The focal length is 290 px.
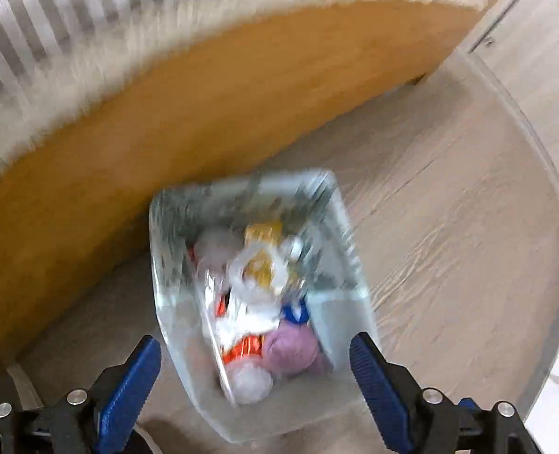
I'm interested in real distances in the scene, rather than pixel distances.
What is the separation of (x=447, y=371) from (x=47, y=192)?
69.6 cm

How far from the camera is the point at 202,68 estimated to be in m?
0.174

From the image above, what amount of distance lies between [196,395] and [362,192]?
455 millimetres

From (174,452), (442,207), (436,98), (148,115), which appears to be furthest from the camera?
(436,98)

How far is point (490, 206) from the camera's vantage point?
627mm

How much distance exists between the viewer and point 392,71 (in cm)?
46.2

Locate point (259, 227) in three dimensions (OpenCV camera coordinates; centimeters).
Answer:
(-2.9, 0.1, 42.4)

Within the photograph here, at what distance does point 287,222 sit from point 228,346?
197mm

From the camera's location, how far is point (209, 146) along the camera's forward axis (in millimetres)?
286

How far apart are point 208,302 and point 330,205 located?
0.209m

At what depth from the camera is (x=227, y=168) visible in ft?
1.252

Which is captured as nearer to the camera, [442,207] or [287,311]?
[287,311]

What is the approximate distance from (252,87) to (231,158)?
0.436 ft

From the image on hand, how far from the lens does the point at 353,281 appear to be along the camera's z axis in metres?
0.338

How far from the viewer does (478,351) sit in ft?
1.665

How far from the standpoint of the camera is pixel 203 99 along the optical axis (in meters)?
0.208

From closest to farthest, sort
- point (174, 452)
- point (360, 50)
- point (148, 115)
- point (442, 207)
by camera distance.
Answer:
point (148, 115)
point (360, 50)
point (174, 452)
point (442, 207)

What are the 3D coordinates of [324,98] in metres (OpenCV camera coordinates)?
(0.067, -0.187, 0.388)

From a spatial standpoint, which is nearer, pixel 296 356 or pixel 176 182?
pixel 176 182

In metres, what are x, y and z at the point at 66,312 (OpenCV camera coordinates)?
(-0.363, 0.136, 0.381)

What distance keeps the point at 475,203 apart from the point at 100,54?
0.774 m

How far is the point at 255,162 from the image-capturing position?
44.8 centimetres

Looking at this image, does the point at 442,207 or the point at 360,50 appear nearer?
the point at 360,50
